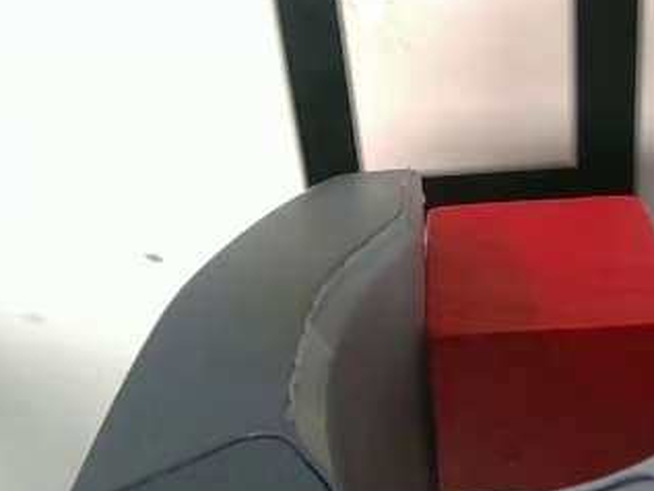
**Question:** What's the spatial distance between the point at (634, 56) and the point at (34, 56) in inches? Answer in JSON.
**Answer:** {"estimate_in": 6.6}

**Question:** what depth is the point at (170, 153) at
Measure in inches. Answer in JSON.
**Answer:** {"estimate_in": 9.6}

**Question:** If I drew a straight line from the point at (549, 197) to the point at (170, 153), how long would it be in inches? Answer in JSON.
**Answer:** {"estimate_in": 4.4}

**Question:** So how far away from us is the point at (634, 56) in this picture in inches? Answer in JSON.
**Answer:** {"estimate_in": 8.2}

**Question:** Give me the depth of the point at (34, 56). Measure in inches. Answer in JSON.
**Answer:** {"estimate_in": 9.4}

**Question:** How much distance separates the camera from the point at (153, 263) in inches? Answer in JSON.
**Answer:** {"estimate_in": 10.4}

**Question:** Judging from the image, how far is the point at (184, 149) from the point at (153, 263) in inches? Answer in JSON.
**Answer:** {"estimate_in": 1.6}

